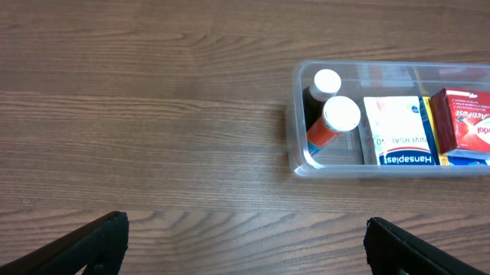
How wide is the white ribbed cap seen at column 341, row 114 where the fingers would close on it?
0.034 m
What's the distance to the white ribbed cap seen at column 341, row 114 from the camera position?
0.223 m
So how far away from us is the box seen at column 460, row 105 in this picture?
0.320 m
